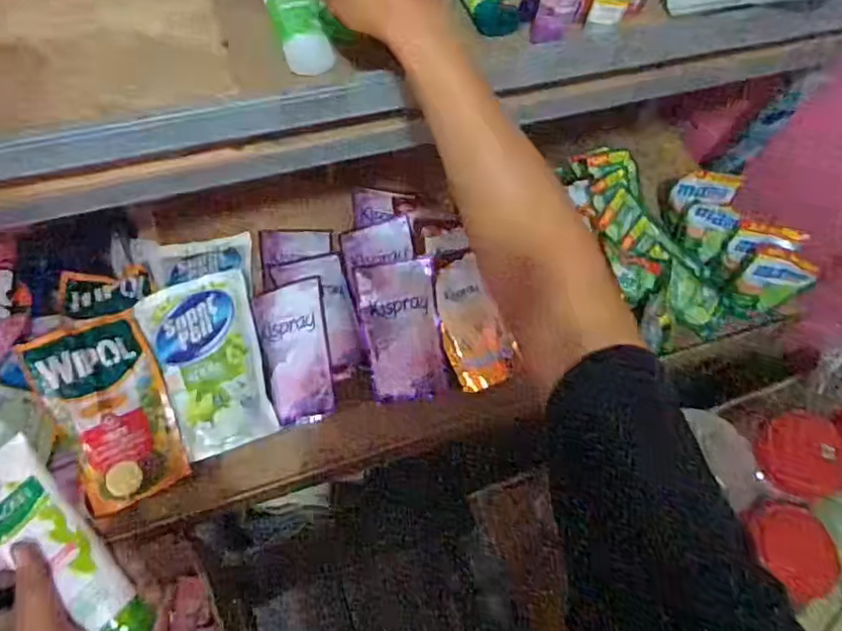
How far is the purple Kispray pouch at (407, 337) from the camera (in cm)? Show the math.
Endpoints: (391, 263), (410, 399)
Real span ≈ 19.2 cm
Apparent span = √((410 − 391)² + (399 − 263)²) = 137 px
Focal length ≈ 620 px
Depth = focal length × real span ÷ apparent span = 620 × 19.2 ÷ 137 = 86.9 cm
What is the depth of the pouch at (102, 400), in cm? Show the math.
Endpoints: (68, 324), (149, 496)
Real span ≈ 23.9 cm
Apparent span = √((149 − 68)² + (496 − 324)²) = 190 px
Depth = focal length × real span ÷ apparent span = 620 × 23.9 ÷ 190 = 78.0 cm
